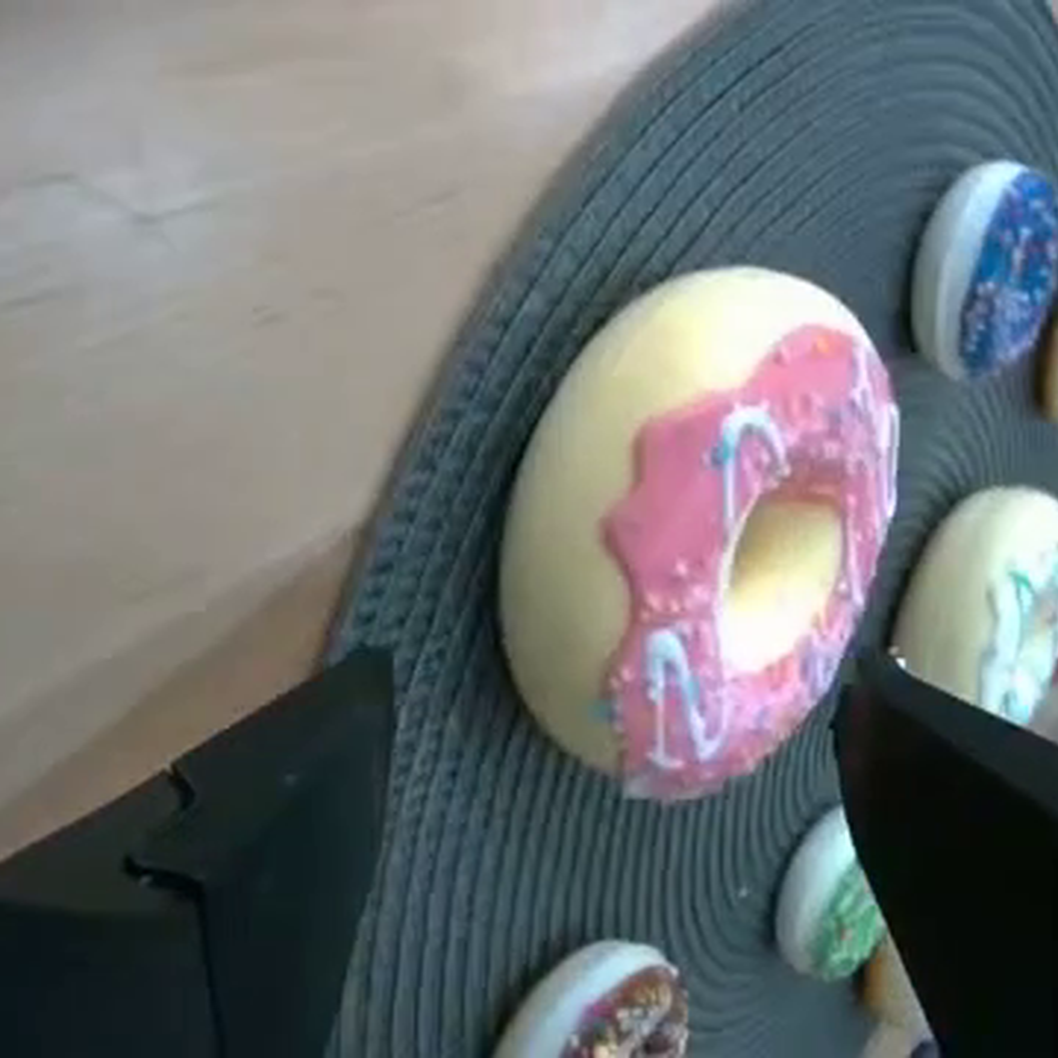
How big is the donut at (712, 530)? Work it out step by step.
True size ≈ 8.0 cm
Opposite edges: (617, 779), (774, 271)
Size in pixels = √((774 − 617)² + (779 − 271)²) = 532 px
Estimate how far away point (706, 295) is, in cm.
13.6
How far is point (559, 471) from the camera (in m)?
0.131
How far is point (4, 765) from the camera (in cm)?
10.0
